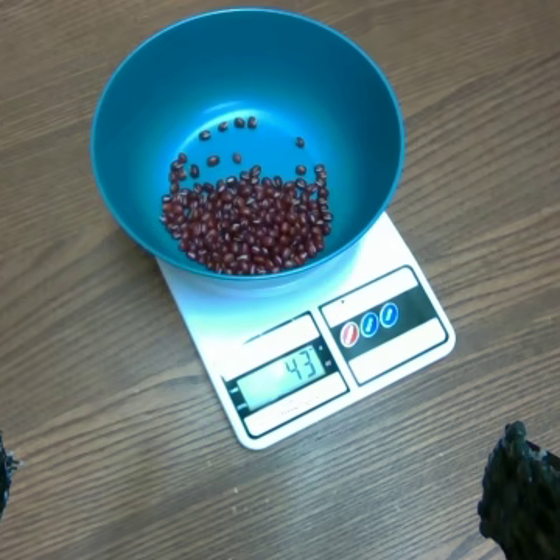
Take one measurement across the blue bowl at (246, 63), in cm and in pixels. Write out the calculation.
True size ≈ 16.7 cm
Edges: (92, 162), (401, 126)
Size in the image = √((401 - 92)² + (162 - 126)²) = 311 px
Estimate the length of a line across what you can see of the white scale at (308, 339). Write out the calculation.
True size ≈ 15.1 cm
Edges: (203, 358), (414, 259)
Size in the image = √((414 - 203)² + (358 - 259)²) = 233 px
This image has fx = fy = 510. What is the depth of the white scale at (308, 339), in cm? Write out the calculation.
Depth = focal length · true size / size in the image = 510 · 15.1 / 233 = 33.1 cm
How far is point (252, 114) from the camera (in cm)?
34.5
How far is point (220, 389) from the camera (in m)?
0.310
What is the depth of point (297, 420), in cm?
30.7
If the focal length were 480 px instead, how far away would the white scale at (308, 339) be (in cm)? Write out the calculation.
Depth = focal length · true size / size in the image = 480 · 15.1 / 233 = 31.1 cm
